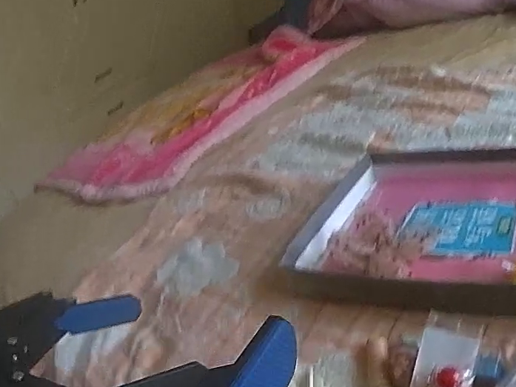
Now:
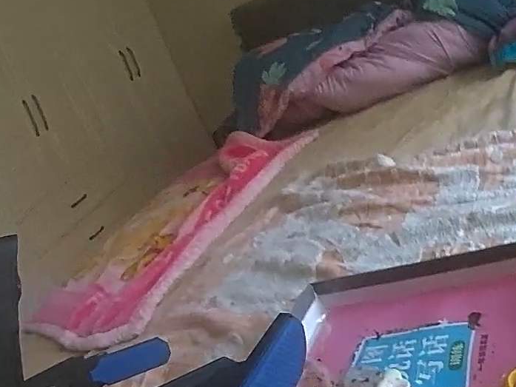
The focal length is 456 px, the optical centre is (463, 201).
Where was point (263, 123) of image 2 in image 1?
[312, 22]
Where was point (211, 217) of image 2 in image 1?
[253, 96]
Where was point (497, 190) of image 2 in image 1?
out of view
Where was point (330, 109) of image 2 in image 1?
[380, 21]
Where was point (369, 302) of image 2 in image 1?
[422, 178]
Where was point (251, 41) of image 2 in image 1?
out of view
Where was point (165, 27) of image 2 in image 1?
out of view
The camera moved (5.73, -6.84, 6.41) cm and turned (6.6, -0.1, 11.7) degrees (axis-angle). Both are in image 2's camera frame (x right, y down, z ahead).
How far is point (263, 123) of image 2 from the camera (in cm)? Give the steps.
Same point in image 1: (312, 22)
Lens distortion: too large to triangulate
Depth ≈ 141.8 cm
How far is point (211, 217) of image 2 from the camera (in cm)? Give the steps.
Same point in image 1: (253, 96)
Lens distortion: too large to triangulate
Depth ≈ 96.1 cm
